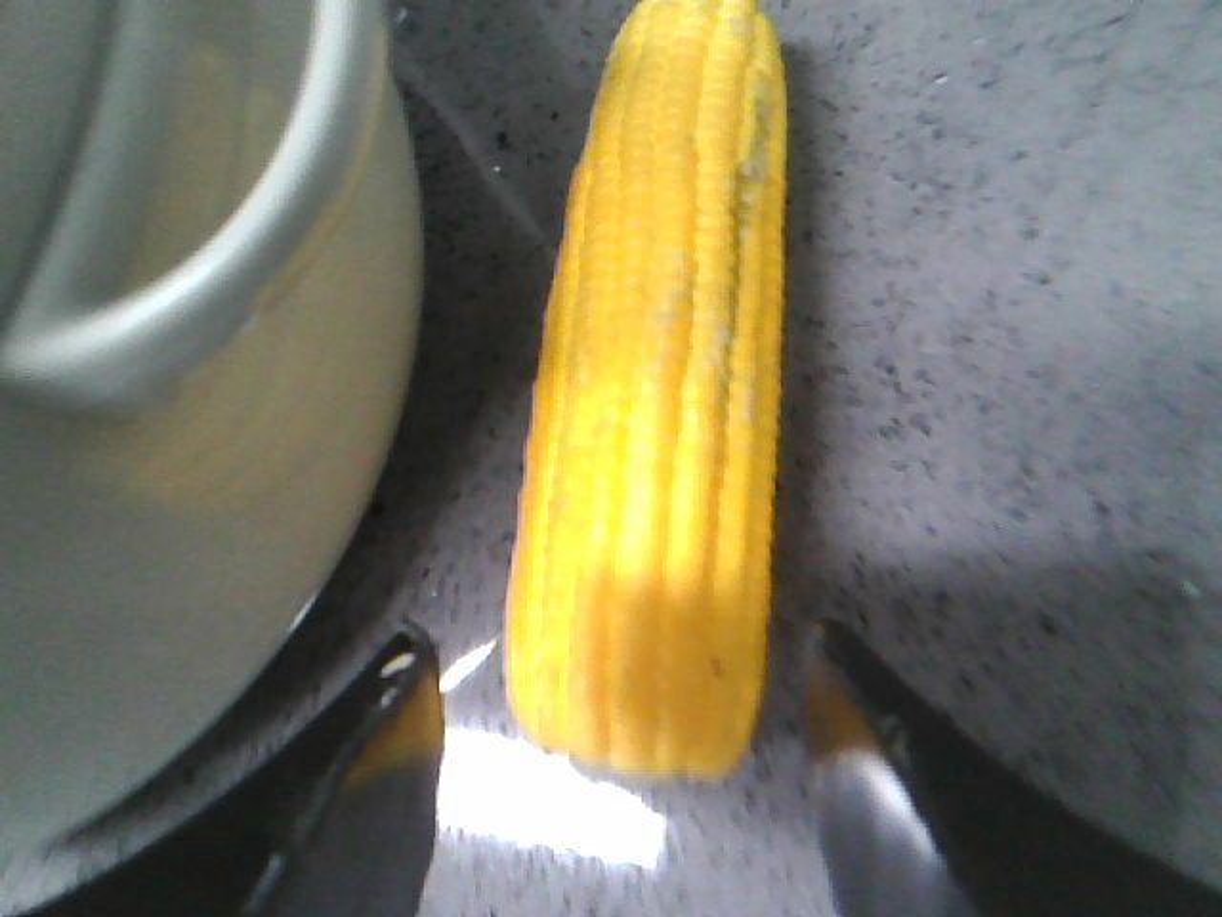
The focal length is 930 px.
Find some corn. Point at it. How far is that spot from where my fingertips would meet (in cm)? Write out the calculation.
Where the fingertips would meet: at (623, 692), depth ≈ 11.7 cm
Corn: at (642, 553), depth ≈ 15.8 cm
Forward = object depth − fingertip depth = 15.8 − 11.7 = 4.1 cm
Right of the fingertips ≈ 0.3 cm
Down from the fingertips ≈ -1.2 cm
Total distance = √(forward² + right² + down²) = √(4.1² + 0.3² + (-1.2)²) = 4.3 cm
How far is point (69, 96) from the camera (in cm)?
10.9
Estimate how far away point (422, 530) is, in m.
0.218
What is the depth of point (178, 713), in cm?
17.3
